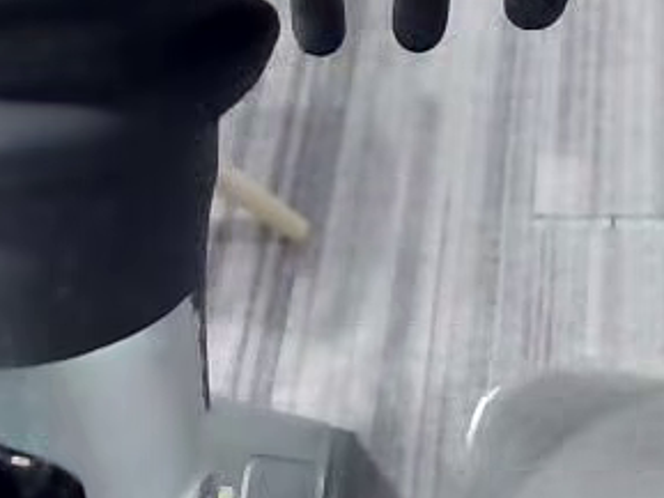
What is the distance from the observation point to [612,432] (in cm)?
48.3

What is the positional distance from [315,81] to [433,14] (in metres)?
0.551

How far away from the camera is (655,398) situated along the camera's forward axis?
47.6 cm

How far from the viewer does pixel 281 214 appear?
65.1cm

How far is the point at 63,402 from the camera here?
79mm

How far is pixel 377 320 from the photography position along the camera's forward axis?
58.8 centimetres

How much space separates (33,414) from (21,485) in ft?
0.073

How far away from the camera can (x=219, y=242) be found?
0.696 m

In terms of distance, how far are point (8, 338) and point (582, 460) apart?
0.482 meters

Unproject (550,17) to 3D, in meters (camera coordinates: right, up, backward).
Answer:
(0.052, 0.055, -0.158)

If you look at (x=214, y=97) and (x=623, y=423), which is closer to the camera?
(x=214, y=97)

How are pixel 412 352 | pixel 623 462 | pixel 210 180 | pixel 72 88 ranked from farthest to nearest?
pixel 412 352 → pixel 623 462 → pixel 210 180 → pixel 72 88

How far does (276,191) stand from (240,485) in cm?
29.7

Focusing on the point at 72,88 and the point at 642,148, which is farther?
the point at 642,148

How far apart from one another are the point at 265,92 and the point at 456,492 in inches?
17.08

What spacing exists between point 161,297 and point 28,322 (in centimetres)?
1.3

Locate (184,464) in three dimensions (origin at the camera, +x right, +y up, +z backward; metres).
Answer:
(-0.022, -0.033, -0.110)

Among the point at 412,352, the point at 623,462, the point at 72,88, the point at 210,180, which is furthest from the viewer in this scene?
the point at 412,352

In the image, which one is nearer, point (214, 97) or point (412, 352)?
point (214, 97)

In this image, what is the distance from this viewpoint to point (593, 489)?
0.478 m

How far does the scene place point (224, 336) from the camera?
656mm

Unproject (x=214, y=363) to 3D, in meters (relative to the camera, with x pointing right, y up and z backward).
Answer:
(-0.107, -0.103, -0.652)

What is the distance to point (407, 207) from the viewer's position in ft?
1.995
